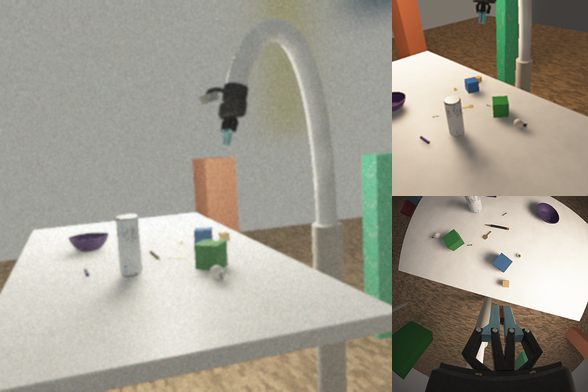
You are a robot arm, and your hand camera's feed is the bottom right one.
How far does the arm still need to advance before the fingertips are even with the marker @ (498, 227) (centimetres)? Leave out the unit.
32.2
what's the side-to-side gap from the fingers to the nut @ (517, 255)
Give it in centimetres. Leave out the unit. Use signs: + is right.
8.2
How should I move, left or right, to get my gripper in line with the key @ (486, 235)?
left
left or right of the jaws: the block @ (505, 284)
right
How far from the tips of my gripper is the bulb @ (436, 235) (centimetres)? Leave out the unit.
42.2
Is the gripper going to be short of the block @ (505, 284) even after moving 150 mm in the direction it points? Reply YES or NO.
YES.
